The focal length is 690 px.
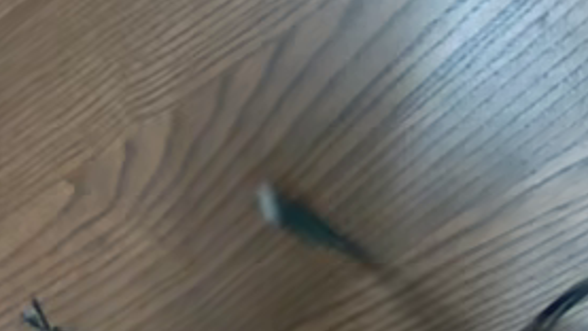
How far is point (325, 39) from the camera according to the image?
0.330 metres

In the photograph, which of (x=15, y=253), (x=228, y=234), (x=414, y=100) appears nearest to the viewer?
(x=414, y=100)

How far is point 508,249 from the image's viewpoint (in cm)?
32.4

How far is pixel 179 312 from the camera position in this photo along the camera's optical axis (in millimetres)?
359

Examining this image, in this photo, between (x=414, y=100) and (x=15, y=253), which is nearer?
(x=414, y=100)

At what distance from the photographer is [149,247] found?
35.8cm

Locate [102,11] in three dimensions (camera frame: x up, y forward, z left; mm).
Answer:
(79, 351, 97)

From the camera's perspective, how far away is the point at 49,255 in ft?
1.212

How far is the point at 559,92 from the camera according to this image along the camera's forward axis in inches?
12.28

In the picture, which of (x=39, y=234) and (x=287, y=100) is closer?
(x=287, y=100)

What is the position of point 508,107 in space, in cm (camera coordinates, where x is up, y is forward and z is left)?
(2.7, 31.7, -10.1)

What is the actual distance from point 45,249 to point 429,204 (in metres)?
0.199

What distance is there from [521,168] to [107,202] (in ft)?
0.676

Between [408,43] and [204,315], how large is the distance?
16.8 cm

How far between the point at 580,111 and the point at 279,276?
0.538 feet

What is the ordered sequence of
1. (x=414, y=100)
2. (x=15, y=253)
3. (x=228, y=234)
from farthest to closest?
(x=15, y=253), (x=228, y=234), (x=414, y=100)

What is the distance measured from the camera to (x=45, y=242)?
36.9 centimetres

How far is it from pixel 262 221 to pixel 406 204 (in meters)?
0.071

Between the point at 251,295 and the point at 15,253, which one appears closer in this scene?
the point at 251,295

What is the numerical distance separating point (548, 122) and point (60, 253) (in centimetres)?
25.3

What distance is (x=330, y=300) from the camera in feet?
1.125

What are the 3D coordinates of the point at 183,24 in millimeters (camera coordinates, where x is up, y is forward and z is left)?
(71, 343, 55)

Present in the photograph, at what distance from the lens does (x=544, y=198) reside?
0.318m
